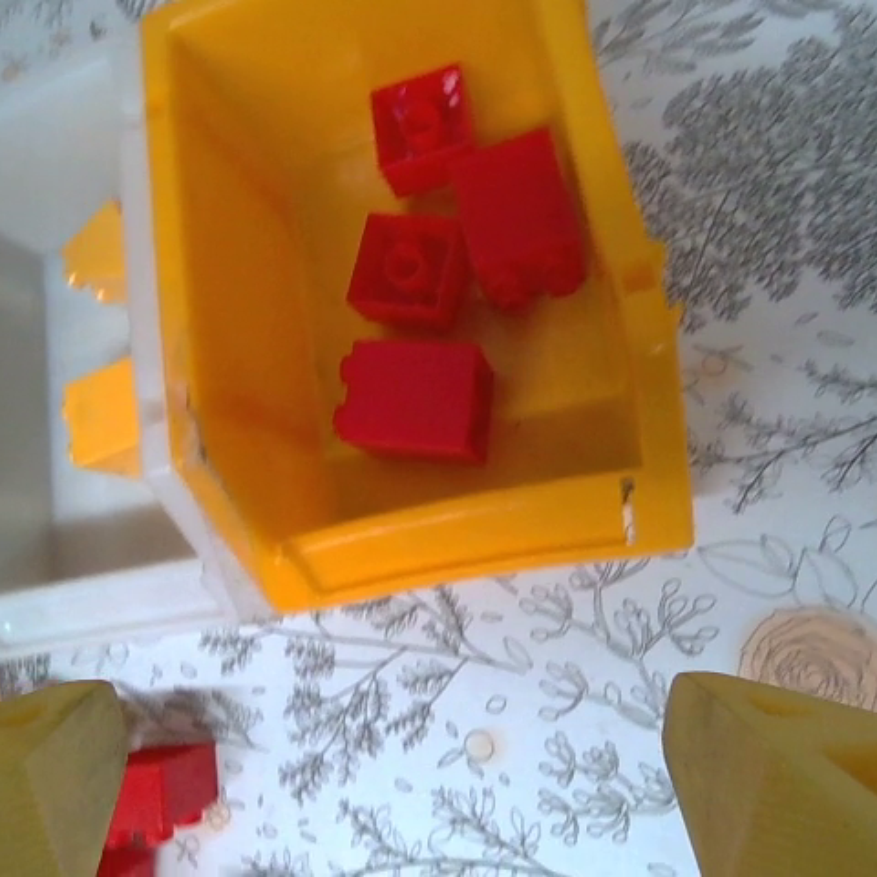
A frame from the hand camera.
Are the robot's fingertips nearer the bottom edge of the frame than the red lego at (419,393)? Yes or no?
yes
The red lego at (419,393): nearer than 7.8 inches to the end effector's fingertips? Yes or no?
yes
